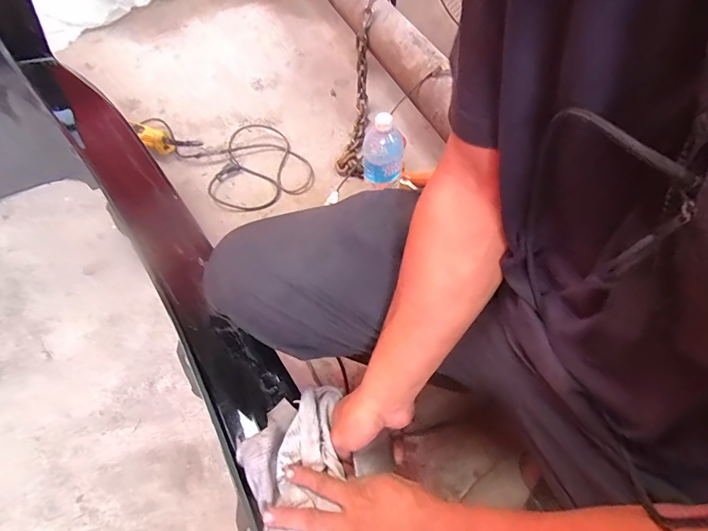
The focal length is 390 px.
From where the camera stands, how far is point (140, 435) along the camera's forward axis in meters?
0.66

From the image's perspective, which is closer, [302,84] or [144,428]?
[144,428]

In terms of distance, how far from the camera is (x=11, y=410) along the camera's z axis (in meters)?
0.69

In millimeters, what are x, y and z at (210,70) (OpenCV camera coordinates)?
(-464, -627, 1252)

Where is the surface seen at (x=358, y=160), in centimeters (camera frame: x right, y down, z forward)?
(1.0, -25.8, 95.5)

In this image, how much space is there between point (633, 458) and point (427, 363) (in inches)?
6.91

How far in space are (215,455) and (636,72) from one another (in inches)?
28.16

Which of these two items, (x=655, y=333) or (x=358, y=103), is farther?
(x=358, y=103)

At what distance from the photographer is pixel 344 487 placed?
41.0cm

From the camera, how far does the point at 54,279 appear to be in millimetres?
855

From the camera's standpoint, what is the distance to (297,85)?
122.3cm

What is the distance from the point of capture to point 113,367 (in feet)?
2.39

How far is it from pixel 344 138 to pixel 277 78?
409 millimetres

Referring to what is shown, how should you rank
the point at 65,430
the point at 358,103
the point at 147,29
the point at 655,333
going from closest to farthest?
the point at 655,333 → the point at 65,430 → the point at 358,103 → the point at 147,29

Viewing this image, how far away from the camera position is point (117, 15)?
1466 millimetres

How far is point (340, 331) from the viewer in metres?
0.42

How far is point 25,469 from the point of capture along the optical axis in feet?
2.10

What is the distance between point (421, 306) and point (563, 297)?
0.12m

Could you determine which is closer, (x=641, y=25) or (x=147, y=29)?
(x=641, y=25)

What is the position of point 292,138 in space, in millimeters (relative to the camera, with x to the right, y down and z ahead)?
(-166, -346, 1054)

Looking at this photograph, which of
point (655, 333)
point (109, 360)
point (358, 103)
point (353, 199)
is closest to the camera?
point (655, 333)

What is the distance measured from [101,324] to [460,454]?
727 millimetres

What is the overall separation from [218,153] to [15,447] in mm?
748
